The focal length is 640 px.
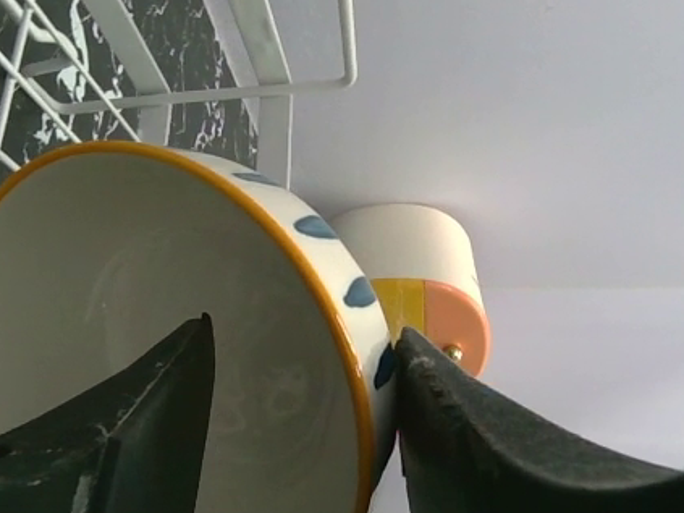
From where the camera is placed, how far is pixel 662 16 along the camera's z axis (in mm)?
565

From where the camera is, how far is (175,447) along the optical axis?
11.0cm

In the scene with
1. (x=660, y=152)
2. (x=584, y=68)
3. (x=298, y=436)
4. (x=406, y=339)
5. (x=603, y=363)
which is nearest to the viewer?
(x=406, y=339)

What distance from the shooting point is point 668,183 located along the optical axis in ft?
2.616

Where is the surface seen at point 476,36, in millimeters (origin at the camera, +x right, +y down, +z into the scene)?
(122, -201, 584)

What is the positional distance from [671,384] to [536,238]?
30.4cm

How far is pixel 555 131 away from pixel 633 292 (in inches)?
17.60

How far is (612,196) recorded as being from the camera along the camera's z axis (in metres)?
0.827

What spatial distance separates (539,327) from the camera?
3.366ft

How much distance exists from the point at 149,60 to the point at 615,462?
24.5cm

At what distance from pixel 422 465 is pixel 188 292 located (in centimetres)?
8.3

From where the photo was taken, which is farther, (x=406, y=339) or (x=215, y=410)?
(x=215, y=410)

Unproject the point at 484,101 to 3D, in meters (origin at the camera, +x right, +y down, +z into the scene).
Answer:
(0.147, -0.161, 0.667)

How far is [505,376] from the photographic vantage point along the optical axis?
3.267 ft

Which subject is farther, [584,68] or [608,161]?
[608,161]

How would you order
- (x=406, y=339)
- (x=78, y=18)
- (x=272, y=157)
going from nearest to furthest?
1. (x=406, y=339)
2. (x=272, y=157)
3. (x=78, y=18)

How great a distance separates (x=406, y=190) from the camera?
0.825 meters

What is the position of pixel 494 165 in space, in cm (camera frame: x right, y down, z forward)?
(18.2, -10.9, 77.3)

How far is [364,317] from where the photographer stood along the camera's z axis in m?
0.123

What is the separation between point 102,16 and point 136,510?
210 mm

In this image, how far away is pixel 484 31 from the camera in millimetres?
578

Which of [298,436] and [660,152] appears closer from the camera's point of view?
[298,436]

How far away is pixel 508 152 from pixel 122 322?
0.644 metres
